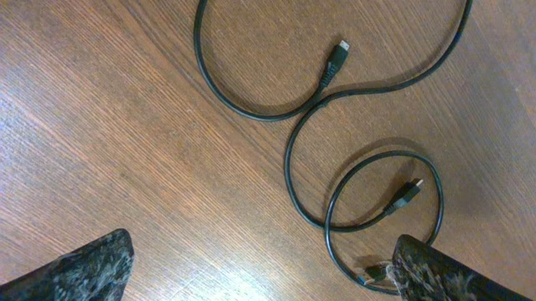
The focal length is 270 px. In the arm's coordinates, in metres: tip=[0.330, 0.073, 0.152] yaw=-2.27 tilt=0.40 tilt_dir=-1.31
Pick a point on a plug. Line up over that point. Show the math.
Plug: pixel (410, 189)
Spot straight below the gripper: (226, 165)
Error right in the picture ≈ 0.201 m
Error up in the picture ≈ -0.034 m
Picture right, in the arm's axes = (cos(yaw), sin(yaw)) = (cos(-2.27), sin(-2.27)) = (-0.644, -0.765)
Picture up, in the arm's axes = (-sin(yaw), cos(yaw)) = (0.765, -0.644)
Move = error right · picture right + error up · picture up = 0.201 · (-0.644, -0.765) + (-0.034) · (0.765, -0.644) = (-0.155, -0.132) m
New position = tip + move = (0.330, 0.073) + (-0.155, -0.132) = (0.175, -0.059) m
Distance to move = √((-0.155)² + (-0.132)²) = 0.204 m
Lined up already (within 0.02 m)? 0.204 ≥ 0.02, so no
